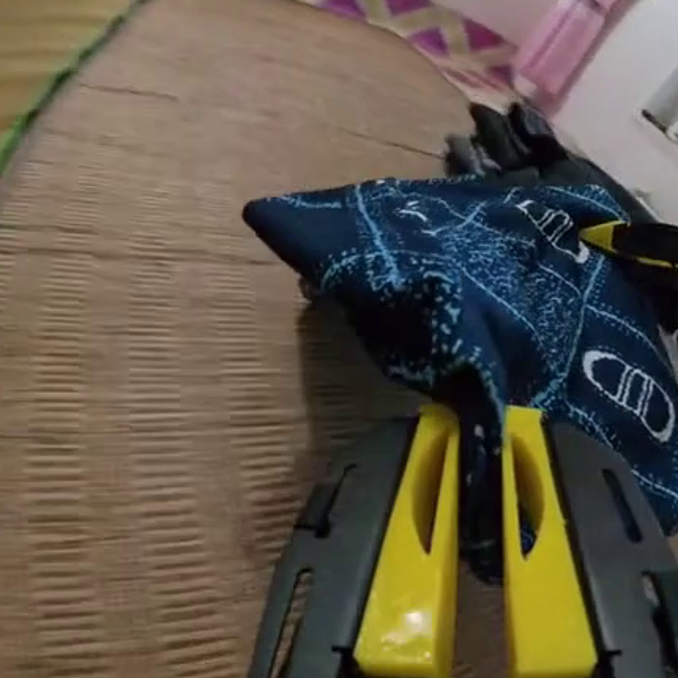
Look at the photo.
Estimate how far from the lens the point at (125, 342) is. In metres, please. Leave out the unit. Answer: 0.321
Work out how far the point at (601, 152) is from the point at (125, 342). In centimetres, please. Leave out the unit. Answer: 196.0
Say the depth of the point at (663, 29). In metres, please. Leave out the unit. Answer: 1.289
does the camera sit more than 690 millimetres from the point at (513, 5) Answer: yes
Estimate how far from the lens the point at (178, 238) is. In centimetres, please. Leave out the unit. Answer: 41.1
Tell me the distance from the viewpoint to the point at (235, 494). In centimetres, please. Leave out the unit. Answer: 27.4
